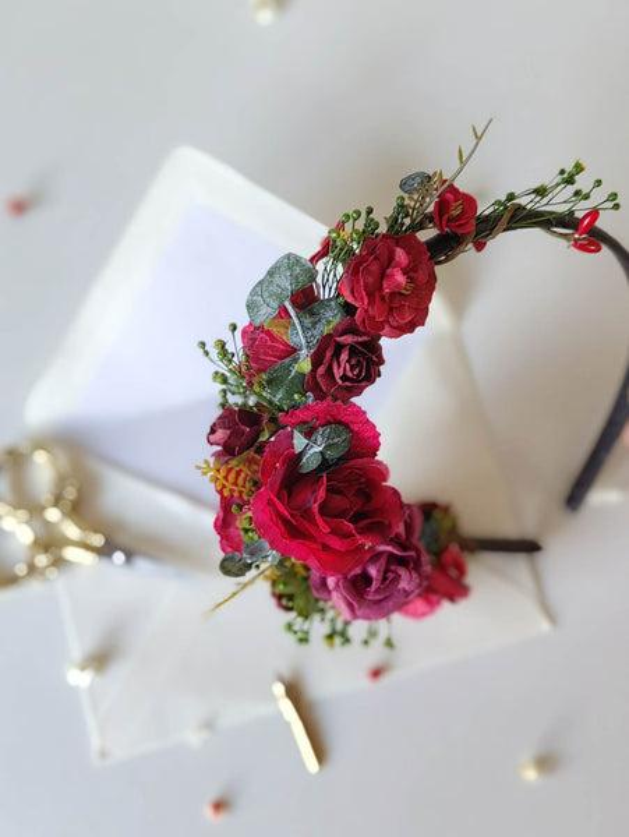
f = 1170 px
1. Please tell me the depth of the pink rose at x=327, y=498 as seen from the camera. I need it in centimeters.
Close to 35.4 cm.
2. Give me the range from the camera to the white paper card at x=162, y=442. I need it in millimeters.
The depth is 511 mm.
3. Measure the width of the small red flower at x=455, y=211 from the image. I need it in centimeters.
About 1.6 cm across.
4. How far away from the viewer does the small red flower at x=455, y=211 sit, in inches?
It's roughly 14.4 in from the lens.
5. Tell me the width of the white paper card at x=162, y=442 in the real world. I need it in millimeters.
It measures about 169 mm.
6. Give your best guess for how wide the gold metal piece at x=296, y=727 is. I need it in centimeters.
Roughly 0.6 cm.
